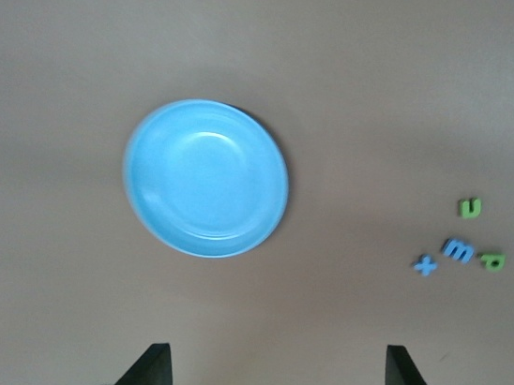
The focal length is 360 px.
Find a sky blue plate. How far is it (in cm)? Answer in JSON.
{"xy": [205, 174], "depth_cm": 46.4}
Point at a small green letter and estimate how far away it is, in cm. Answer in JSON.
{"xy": [492, 261], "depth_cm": 49.8}
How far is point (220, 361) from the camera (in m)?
0.58
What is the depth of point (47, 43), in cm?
41.9
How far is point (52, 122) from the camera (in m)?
0.45
